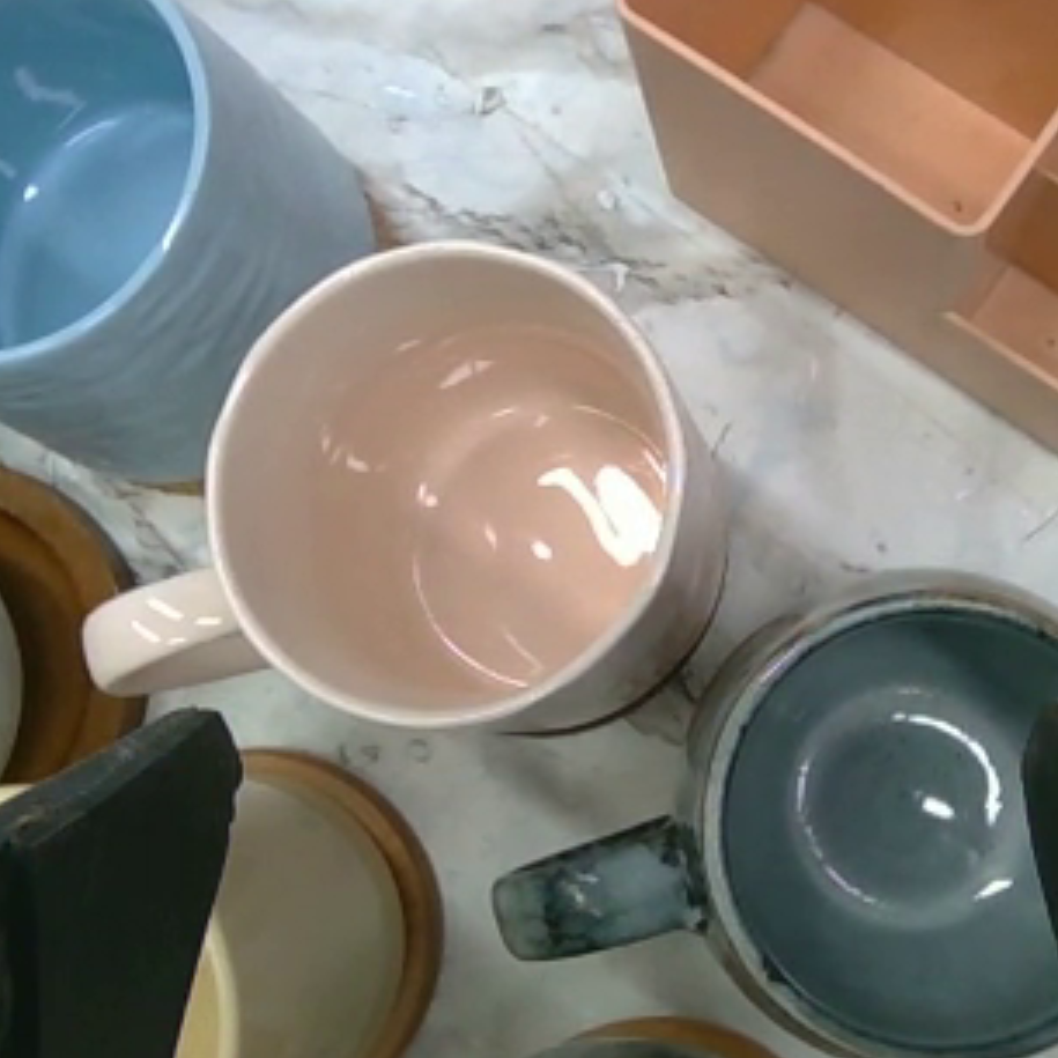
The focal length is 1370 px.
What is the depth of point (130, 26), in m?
0.288
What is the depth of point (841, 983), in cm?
23.3
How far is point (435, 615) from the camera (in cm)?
31.8
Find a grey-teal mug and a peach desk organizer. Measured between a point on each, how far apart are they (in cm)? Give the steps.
Grey-teal mug: at (841, 844), depth ≈ 24.8 cm
Peach desk organizer: at (1049, 133), depth ≈ 24.6 cm
Gap in the image plane ≈ 13.4 cm
Depth gap = 24.8 − 24.6 = 0.2 cm
Distance = √(gap in the image plane² + depth gap²) = √(13.4² + 0.2²) = 13.4 cm
